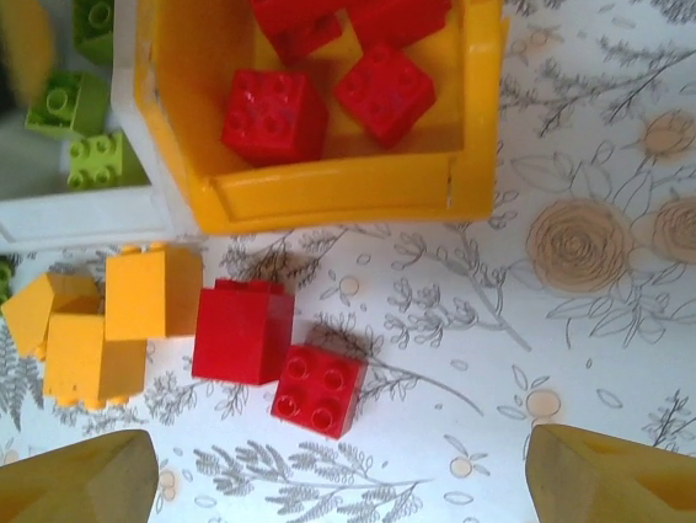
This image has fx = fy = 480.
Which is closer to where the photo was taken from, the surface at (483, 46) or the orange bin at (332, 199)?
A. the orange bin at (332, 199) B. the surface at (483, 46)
B
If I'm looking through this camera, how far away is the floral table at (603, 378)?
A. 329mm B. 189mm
B
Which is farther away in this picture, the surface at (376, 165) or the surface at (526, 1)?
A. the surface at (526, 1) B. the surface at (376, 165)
A
